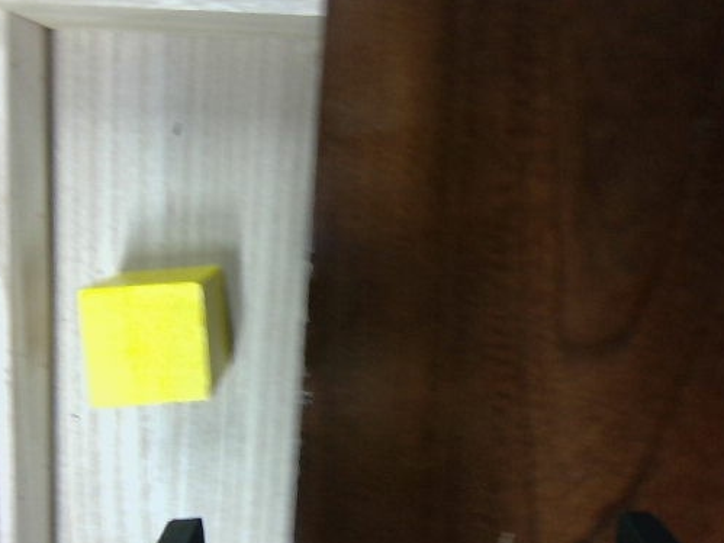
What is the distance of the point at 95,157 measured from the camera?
330 millimetres

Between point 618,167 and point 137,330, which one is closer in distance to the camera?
point 618,167

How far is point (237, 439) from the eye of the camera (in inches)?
13.79

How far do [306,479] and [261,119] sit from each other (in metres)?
0.176

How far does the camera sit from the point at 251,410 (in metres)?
0.349

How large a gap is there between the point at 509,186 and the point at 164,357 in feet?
0.523

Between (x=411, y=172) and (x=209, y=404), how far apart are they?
0.177 metres

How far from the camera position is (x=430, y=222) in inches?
9.59

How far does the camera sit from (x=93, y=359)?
11.05 inches

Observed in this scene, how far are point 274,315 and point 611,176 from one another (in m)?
0.178

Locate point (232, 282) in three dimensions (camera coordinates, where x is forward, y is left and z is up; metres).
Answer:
(0.340, 0.065, -0.006)

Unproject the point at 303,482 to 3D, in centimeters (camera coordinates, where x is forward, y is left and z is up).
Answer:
(24.7, 2.1, -7.8)

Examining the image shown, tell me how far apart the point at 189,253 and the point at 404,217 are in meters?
0.137

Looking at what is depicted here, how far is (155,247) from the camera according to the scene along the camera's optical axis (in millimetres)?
335

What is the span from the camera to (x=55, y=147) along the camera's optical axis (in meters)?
0.330

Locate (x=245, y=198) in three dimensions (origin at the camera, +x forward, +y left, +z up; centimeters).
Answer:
(33.5, 5.8, 3.6)

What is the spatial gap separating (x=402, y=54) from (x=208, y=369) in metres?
0.153

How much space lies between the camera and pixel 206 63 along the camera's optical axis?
1.078 feet

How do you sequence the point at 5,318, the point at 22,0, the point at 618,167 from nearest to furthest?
the point at 618,167
the point at 22,0
the point at 5,318

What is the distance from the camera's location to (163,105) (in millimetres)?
329

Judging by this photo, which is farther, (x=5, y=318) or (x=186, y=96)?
(x=186, y=96)

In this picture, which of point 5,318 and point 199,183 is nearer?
point 5,318

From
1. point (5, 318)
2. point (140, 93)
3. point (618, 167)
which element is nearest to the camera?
point (618, 167)
